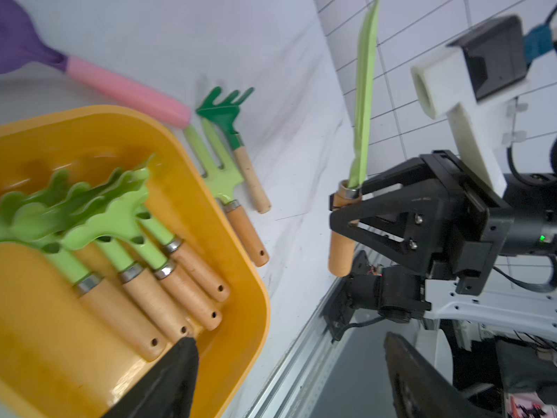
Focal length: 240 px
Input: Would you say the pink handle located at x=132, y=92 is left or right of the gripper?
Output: Left.
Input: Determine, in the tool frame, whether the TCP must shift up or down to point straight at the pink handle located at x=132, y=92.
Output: Up.
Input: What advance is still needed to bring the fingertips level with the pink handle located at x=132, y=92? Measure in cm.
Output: 18.3 centimetres.
